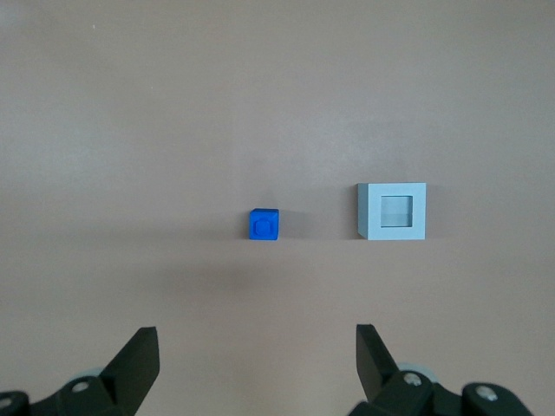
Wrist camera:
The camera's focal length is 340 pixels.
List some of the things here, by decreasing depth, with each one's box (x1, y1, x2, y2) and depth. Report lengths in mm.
- small blue cube: [249, 208, 279, 240], 541 mm
- light blue square block: [357, 183, 427, 240], 534 mm

